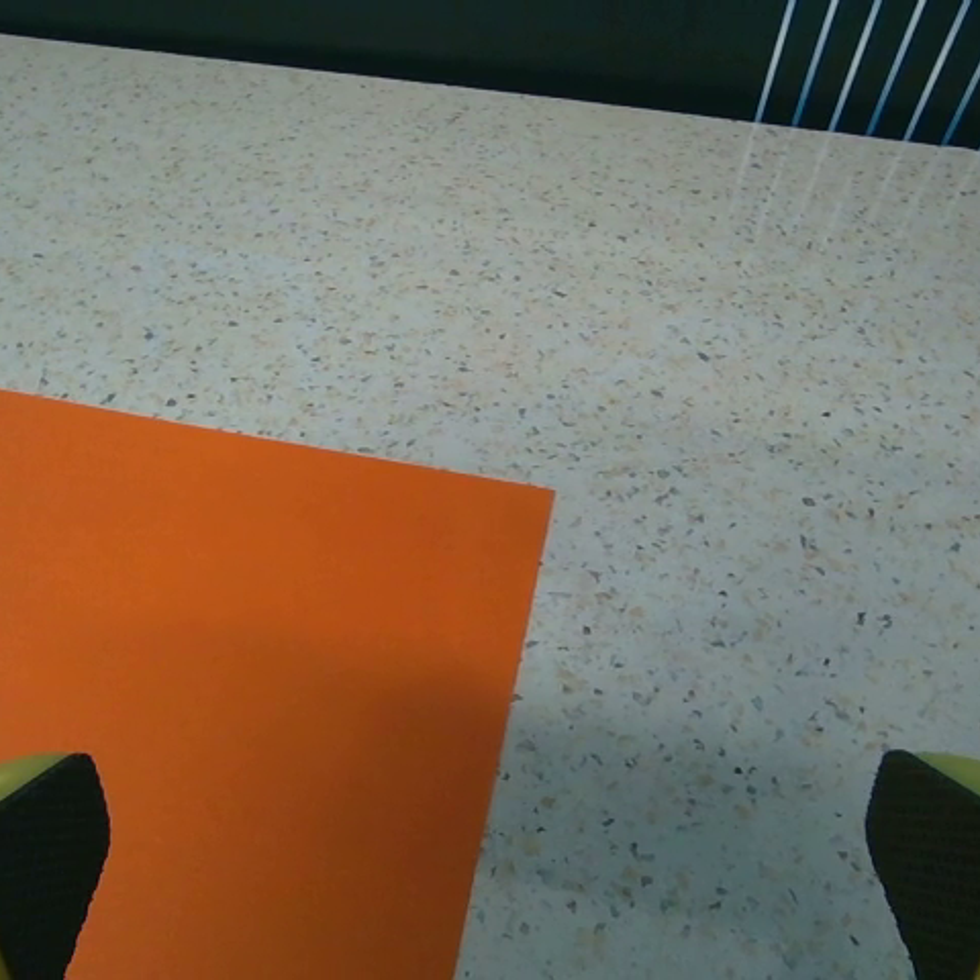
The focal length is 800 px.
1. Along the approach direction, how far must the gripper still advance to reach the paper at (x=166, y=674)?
86 mm
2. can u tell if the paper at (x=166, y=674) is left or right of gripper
Left
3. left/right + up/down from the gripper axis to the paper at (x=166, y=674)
Left by 77 mm; down by 52 mm
